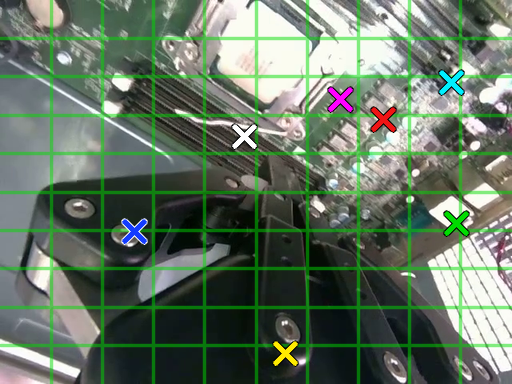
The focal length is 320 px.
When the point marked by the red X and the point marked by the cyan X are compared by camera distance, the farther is the point marked by the red X.
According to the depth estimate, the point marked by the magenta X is nineteen centimetres from the camera.
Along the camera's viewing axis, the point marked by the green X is twenty centimetres out.
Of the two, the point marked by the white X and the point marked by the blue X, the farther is the point marked by the white X.
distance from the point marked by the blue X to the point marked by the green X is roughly twenty centimetres
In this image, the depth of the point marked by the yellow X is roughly six centimetres.
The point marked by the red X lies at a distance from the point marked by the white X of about nine centimetres.
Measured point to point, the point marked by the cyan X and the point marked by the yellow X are seventeen centimetres apart.
